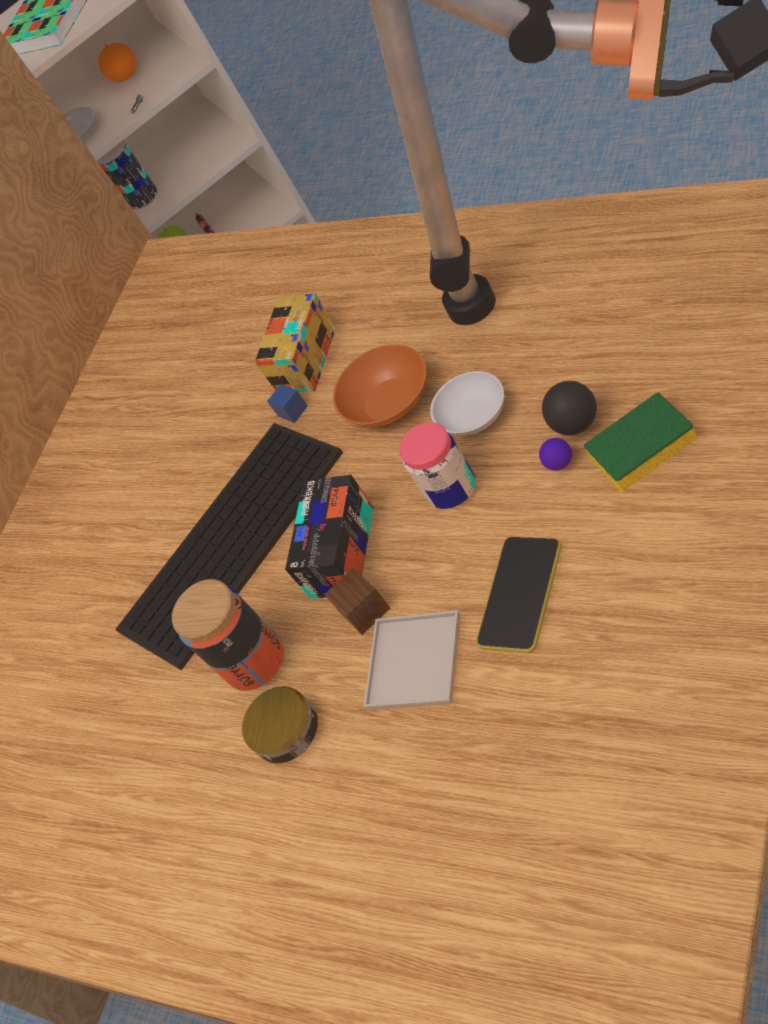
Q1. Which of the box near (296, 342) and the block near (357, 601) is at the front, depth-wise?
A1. It looks like the block is nearer.

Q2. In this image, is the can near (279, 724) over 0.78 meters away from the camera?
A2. yes

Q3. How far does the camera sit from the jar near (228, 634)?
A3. Its depth is about 1.4 meters.

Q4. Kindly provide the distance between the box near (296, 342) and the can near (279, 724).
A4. It comes to 0.6 meters.

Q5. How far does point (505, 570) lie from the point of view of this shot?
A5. Its depth is about 1.5 meters.

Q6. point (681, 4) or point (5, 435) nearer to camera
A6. Point (5, 435) is closer.

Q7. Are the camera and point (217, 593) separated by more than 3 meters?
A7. no

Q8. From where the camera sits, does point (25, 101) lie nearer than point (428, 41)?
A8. yes

